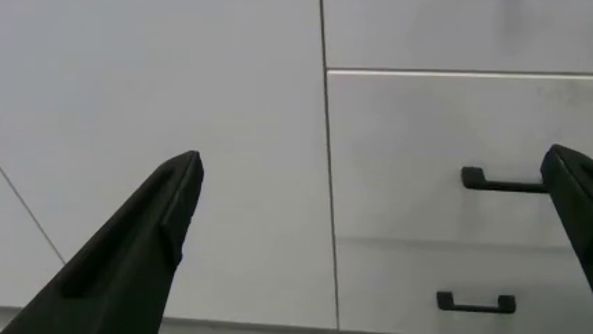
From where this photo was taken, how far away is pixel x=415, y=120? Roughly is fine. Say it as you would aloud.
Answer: four hundred eighteen millimetres
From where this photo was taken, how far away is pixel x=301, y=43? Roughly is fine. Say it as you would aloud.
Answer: three hundred ninety-four millimetres
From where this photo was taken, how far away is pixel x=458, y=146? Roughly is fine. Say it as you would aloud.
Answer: four hundred twenty-eight millimetres
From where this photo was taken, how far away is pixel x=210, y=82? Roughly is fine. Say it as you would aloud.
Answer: four hundred thirty-two millimetres
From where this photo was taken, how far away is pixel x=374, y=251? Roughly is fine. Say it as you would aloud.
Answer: five hundred thirty-four millimetres
